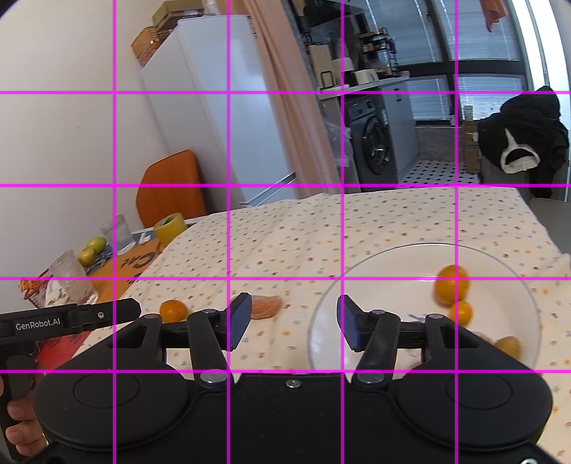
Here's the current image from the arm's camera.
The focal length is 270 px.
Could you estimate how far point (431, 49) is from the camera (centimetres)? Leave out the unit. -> 184.7
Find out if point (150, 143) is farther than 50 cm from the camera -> yes
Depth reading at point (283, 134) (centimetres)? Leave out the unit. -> 119.9
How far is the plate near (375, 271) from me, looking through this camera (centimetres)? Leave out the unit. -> 27.3
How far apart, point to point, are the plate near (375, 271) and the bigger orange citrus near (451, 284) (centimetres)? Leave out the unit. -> 8.5
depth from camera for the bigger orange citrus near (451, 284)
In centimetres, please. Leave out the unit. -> 21.6
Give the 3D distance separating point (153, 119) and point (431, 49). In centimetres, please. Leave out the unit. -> 248.3
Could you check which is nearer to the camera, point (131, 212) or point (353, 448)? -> point (353, 448)
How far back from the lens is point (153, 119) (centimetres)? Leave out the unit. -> 121.7
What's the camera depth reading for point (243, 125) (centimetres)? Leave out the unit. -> 104.5
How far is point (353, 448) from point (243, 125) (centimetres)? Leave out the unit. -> 115.0
